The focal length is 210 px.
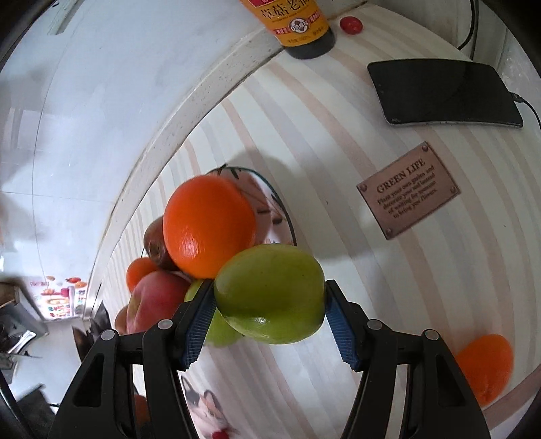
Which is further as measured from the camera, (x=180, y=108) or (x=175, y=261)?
(x=180, y=108)

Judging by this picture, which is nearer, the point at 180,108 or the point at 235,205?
the point at 235,205

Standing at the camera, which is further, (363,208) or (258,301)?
(363,208)

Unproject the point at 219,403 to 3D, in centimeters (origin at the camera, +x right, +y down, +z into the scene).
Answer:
(-7.1, 25.5, 22.1)

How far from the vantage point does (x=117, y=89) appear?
0.521 feet

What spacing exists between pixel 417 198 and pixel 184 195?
0.171m

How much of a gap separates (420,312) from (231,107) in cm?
29.1

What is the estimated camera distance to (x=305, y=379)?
6.37 inches

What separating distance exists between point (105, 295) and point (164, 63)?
0.681m

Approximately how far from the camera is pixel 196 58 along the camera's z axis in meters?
0.180

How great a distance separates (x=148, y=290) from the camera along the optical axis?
0.163 m

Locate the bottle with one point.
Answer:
(294, 24)

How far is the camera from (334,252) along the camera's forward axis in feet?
0.521

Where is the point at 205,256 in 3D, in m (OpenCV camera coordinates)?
(-0.043, 0.018, 0.137)

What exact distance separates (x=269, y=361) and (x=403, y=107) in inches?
10.40

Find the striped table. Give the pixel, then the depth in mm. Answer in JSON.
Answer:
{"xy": [338, 142], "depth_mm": 160}

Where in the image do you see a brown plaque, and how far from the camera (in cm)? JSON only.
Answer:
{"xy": [408, 190], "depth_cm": 12.9}

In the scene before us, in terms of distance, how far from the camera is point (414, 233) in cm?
12.6

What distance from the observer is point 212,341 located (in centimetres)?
14.5

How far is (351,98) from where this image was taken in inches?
6.01
